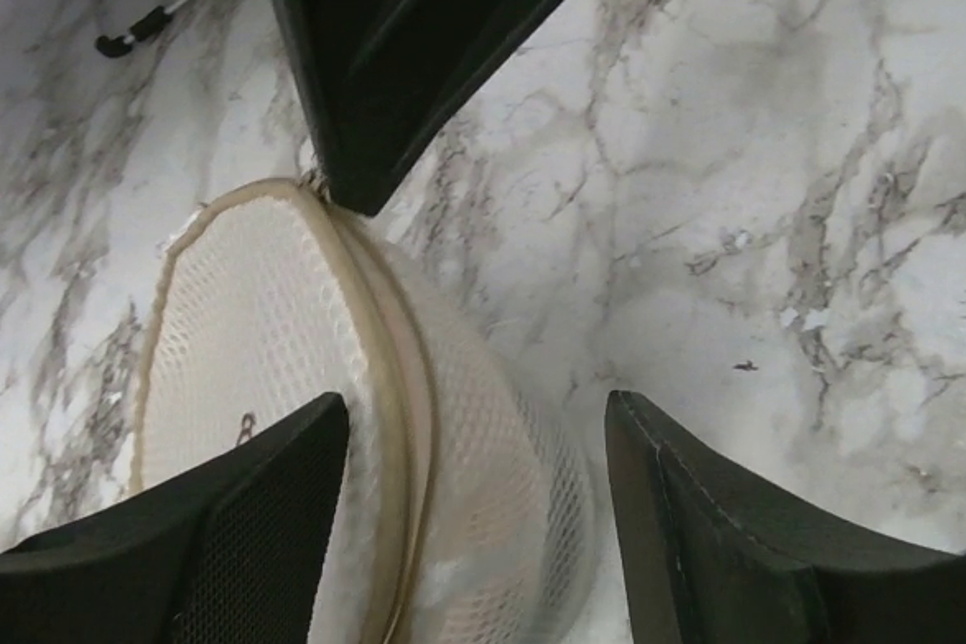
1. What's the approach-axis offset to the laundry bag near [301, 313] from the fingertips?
1.1 inches
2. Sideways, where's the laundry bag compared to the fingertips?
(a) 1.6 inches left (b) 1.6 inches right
a
